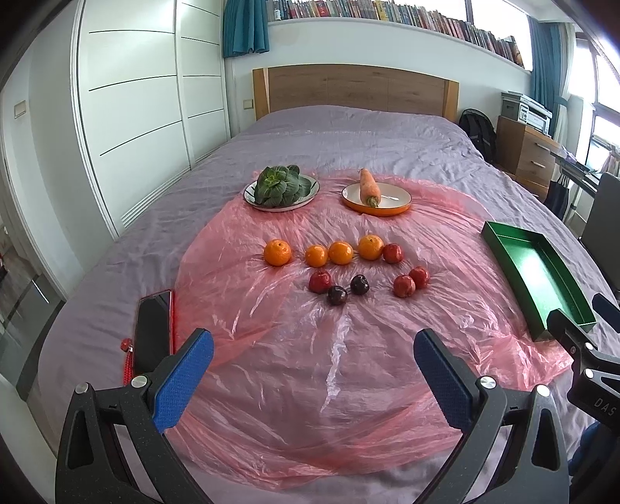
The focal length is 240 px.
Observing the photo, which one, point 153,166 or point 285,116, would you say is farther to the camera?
point 285,116

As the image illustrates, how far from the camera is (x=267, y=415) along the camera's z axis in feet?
0.680

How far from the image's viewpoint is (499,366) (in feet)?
0.699

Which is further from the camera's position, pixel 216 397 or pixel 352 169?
pixel 352 169

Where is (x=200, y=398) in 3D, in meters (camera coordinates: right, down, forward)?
(-0.126, 0.155, 0.219)

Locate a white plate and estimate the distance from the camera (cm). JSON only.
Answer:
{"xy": [282, 208], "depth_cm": 51.5}

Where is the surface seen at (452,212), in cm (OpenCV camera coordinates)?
(34.1, -12.2, 49.7)

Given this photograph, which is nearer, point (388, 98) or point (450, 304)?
point (450, 304)

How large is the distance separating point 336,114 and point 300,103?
0.428 m

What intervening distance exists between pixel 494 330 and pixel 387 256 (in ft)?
0.692

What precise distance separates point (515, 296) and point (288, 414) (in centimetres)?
41.0

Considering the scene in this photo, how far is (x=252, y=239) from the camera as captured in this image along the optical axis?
42.2 centimetres

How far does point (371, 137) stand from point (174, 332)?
3.755 ft

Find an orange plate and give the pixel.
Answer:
[395, 201]

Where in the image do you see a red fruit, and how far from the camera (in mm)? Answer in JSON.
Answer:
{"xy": [392, 253], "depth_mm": 372}

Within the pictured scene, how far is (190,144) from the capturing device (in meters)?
1.213

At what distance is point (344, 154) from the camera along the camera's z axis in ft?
2.682

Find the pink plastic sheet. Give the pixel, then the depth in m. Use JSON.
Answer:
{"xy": [329, 349], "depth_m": 0.268}

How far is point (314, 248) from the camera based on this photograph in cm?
38.8

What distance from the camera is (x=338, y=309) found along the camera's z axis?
0.313 meters

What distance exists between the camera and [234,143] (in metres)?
1.052

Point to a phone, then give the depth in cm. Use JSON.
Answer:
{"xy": [152, 333], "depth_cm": 29.1}
